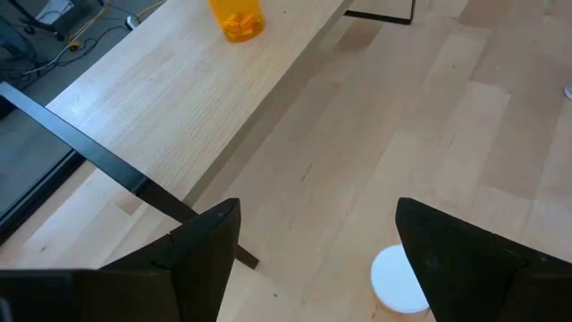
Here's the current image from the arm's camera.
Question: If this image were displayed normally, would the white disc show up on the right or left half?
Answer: right

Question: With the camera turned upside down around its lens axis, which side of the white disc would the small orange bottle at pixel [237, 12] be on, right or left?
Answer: right

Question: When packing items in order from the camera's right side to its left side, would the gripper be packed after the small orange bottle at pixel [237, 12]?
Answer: no

